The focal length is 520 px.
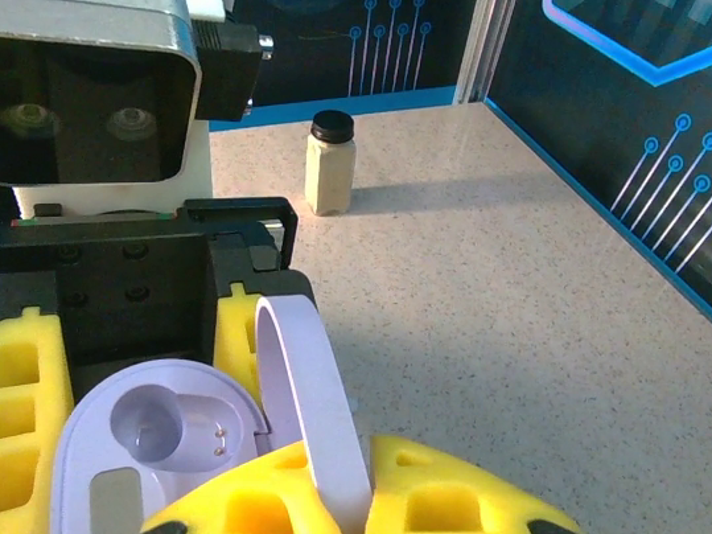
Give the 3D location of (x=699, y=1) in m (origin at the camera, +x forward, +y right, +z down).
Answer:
(0.514, 0.339, -0.262)

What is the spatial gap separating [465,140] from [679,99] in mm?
254

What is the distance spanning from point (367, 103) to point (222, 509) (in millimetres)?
767

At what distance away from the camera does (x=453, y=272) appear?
0.531 metres

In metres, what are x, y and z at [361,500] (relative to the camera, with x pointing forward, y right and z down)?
(0.068, 0.001, 0.031)

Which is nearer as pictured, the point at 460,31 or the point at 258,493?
the point at 258,493

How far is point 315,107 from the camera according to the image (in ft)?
2.493

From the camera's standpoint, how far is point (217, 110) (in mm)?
125

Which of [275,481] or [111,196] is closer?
[275,481]

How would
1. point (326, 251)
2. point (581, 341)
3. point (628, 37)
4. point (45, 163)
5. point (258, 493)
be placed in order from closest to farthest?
point (258, 493) < point (45, 163) < point (581, 341) < point (326, 251) < point (628, 37)

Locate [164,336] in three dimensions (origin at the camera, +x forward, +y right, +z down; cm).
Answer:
(15.7, -5.9, 2.1)

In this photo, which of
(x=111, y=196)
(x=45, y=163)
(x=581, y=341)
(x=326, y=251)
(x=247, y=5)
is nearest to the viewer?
(x=45, y=163)

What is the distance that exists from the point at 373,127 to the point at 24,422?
0.660 m

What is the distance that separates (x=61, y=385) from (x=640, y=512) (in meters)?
0.411

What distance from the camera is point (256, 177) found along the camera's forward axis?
0.611m

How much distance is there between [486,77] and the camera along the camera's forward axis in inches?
32.24

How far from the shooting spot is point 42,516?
0.093 m

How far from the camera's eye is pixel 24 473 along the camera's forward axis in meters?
0.098

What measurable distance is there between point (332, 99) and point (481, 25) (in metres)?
0.246

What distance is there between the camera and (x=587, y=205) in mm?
636

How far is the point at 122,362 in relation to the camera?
155mm

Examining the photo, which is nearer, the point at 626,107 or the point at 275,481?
the point at 275,481

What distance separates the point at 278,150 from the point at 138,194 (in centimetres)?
52.7
